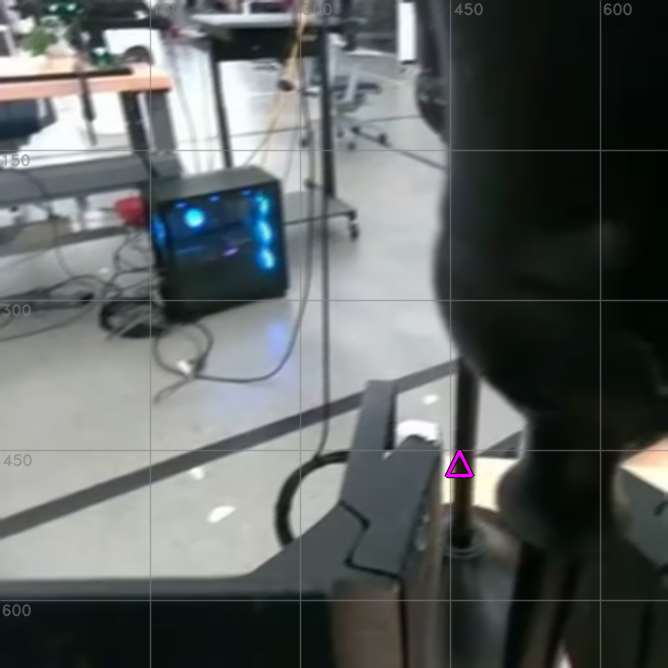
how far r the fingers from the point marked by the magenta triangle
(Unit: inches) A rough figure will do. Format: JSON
{"result_in": 2}
